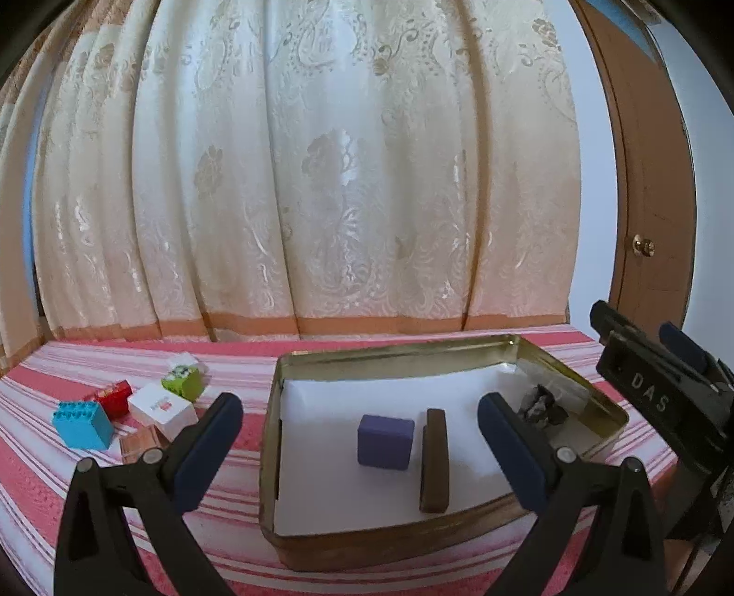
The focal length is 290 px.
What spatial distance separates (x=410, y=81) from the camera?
1.091ft

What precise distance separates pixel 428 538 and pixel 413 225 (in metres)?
0.381

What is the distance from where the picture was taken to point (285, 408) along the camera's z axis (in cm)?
24.7

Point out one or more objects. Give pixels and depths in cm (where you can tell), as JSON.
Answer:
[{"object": "blue block", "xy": [83, 423]}, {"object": "purple block", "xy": [383, 440], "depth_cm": 17.9}, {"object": "brown bar", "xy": [435, 460], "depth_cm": 16.7}, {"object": "tin", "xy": [274, 460]}, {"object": "white box", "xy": [161, 409], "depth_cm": 19.8}, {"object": "curtain", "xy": [320, 182], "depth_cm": 36.0}]

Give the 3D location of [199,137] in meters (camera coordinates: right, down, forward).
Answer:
(-0.252, -0.250, 0.327)

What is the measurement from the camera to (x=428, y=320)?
44.6cm

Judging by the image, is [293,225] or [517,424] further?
[293,225]

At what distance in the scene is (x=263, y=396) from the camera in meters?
0.280

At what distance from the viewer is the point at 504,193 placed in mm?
371

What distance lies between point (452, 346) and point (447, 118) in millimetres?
314

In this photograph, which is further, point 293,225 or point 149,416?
point 293,225

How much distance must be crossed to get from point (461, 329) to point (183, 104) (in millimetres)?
610

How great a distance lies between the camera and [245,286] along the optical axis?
388 mm

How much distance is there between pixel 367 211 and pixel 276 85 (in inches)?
9.82

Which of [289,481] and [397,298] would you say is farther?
[397,298]

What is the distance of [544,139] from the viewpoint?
344mm

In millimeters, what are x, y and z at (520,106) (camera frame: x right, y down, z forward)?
(242, -306, 324)

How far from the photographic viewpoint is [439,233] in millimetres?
401
